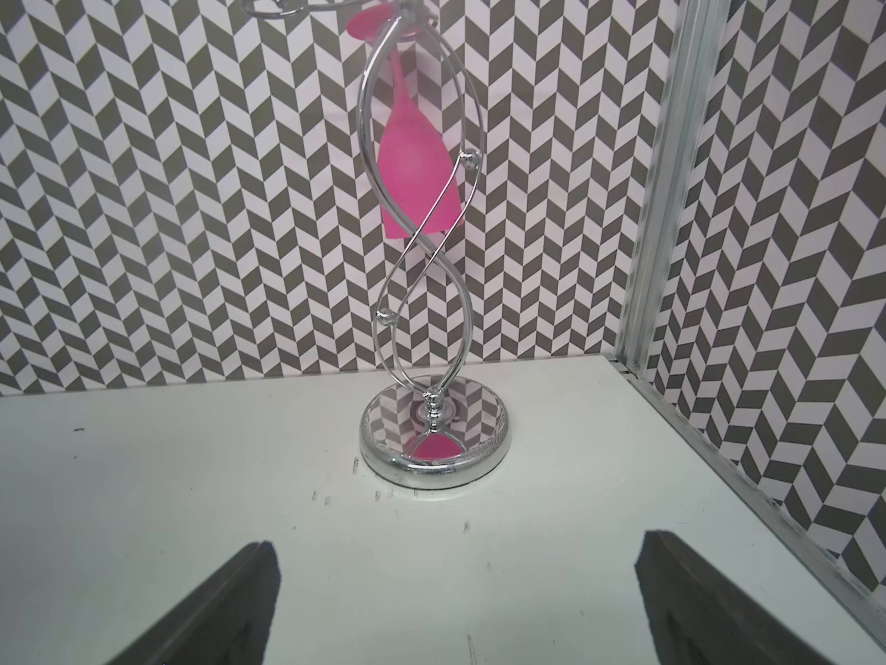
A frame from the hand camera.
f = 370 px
The silver stand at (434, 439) is located 24 centimeters from the end effector's fingertips.
